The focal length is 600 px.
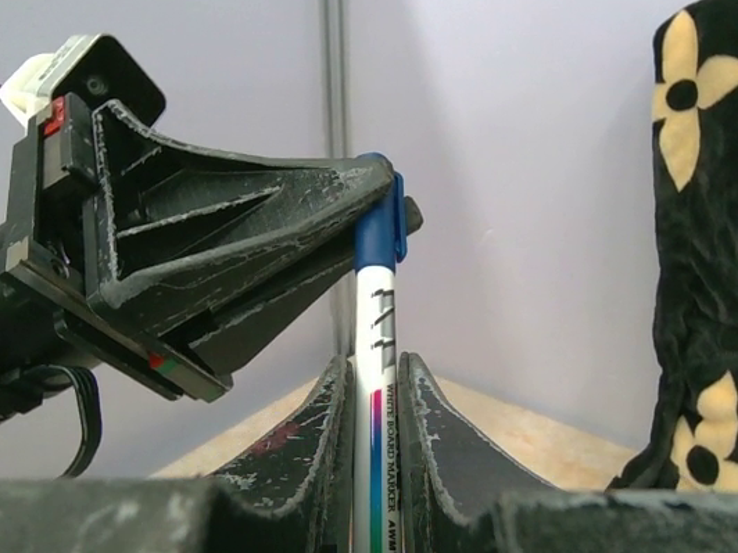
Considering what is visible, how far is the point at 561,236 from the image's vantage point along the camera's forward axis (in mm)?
777

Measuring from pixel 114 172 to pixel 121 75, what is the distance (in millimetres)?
84

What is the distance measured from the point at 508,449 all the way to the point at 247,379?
0.402m

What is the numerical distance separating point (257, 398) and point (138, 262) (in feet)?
2.640

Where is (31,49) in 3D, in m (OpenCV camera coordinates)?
(-0.333, -0.224, 0.604)

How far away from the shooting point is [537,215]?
0.791 metres

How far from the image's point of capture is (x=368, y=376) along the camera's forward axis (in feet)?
0.409

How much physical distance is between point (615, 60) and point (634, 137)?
0.300 feet

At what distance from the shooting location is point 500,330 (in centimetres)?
87.6

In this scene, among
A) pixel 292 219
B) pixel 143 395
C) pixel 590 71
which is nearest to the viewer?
pixel 292 219

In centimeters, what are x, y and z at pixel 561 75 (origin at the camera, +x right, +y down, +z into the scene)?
(23.4, -24.5, 72.1)

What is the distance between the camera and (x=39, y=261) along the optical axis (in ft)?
0.514

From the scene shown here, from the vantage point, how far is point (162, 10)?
0.700 meters

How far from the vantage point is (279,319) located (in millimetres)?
183

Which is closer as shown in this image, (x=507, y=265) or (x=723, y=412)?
(x=723, y=412)

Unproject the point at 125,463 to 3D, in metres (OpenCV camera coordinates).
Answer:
(-0.315, 0.243, 0.787)

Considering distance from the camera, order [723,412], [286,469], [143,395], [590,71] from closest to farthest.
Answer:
[286,469] → [723,412] → [590,71] → [143,395]

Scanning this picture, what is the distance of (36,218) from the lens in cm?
17.2

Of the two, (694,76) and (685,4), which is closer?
(694,76)

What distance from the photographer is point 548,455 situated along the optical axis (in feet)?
2.528

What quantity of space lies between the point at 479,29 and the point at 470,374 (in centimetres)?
50.0

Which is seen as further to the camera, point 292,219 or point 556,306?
point 556,306
